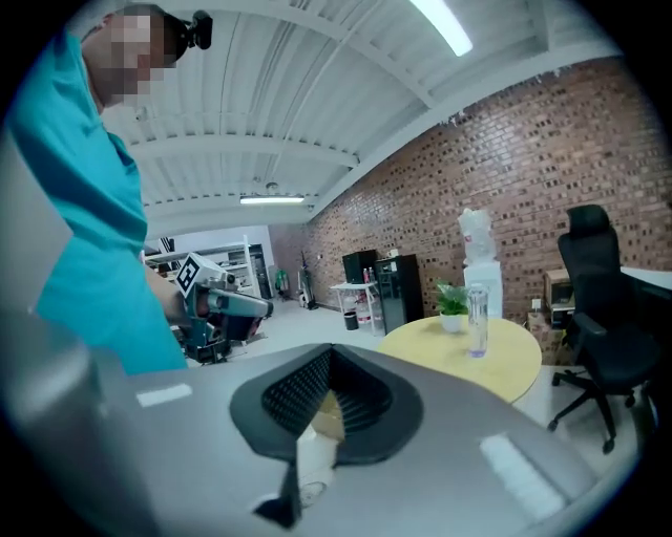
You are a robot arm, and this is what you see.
Prompt: How far back from the lens is the spot at (210, 301)?
Response: 0.214 metres or so.

Prompt: Estimate the true distance between the spot at (208, 305) and the spot at (295, 388).
Response: ~0.238 metres

Prompt: What's the depth to the spot at (298, 387)?
Response: About 0.070 metres.

Prompt: Measured from the camera, is the spot at (295, 388) farther than the spot at (326, 364)? Reply YES or NO.
Response: NO

Prompt: What's the range from the camera to the spot at (208, 305)?
Response: It's about 0.216 metres away.

